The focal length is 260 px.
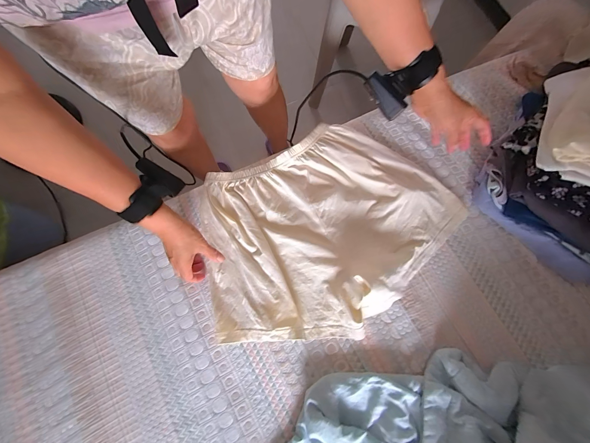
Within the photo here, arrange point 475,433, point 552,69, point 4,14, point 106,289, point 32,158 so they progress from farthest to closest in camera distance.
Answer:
point 552,69
point 106,289
point 475,433
point 32,158
point 4,14

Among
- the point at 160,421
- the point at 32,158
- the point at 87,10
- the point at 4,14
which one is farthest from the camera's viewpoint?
the point at 160,421

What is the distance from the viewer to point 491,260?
0.474m

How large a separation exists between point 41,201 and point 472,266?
51.68 inches

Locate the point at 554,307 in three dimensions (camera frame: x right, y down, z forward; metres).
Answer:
(0.460, 0.153, 0.456)

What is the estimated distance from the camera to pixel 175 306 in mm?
469

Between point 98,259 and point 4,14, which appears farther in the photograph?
point 98,259

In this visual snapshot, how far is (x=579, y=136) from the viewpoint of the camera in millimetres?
369

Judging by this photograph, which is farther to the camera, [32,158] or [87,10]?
[32,158]

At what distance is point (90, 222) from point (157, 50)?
2.915 feet

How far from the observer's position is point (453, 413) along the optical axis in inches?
15.68

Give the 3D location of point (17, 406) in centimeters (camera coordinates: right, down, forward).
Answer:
(-46.1, 30.7, 42.6)

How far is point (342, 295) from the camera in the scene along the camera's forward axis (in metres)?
0.427

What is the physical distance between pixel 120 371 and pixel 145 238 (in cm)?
23.4

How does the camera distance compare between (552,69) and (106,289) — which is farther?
(552,69)

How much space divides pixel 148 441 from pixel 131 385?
0.298 ft

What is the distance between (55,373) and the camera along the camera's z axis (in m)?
0.441

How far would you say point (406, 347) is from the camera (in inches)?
17.51

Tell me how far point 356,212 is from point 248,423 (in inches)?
16.02

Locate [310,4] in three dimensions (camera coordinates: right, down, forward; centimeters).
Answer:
(6.8, -93.8, 110.6)

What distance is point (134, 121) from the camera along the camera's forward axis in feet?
1.604

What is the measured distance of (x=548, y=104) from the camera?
44.5 centimetres

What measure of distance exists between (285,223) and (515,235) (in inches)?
16.92
